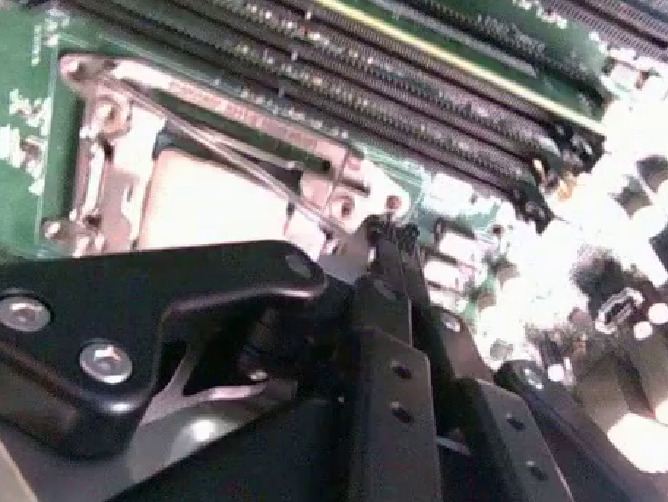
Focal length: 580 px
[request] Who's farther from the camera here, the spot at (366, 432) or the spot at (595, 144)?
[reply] The spot at (595, 144)
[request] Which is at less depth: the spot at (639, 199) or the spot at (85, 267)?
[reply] The spot at (85, 267)
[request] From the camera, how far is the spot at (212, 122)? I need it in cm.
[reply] 16.0 cm
